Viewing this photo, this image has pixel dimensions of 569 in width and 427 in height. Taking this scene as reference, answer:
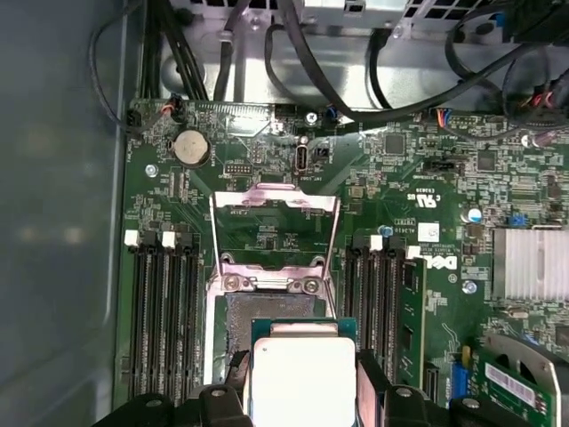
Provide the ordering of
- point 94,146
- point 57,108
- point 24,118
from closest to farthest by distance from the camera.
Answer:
1. point 24,118
2. point 57,108
3. point 94,146

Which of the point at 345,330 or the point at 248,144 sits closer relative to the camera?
the point at 345,330

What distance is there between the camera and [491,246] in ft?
0.709

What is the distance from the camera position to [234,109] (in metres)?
0.214

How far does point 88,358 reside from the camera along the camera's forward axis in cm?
18.2

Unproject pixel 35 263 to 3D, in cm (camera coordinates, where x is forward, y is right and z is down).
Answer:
(13.6, -9.7, 1.8)

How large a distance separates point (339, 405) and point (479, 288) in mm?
124

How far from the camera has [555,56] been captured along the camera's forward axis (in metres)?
0.215

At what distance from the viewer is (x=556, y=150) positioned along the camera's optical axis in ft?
0.718

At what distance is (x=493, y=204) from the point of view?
0.217 m

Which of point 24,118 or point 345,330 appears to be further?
point 345,330

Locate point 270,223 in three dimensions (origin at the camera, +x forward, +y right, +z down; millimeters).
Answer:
(212, -8, 3)

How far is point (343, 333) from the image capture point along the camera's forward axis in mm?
150

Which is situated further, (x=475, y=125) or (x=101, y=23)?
(x=475, y=125)

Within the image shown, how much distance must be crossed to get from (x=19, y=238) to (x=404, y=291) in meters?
0.185

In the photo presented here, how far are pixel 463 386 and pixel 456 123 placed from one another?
158 mm

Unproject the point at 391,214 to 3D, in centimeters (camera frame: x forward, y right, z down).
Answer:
(21.5, 6.6, -0.2)

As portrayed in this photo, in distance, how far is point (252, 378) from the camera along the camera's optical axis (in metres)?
0.145

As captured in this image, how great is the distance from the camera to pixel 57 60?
0.474ft

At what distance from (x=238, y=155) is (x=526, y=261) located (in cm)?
18.1

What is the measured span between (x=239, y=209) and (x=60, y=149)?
9.4 centimetres

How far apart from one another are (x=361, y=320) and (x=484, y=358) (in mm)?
67

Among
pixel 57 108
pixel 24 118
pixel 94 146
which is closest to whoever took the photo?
pixel 24 118
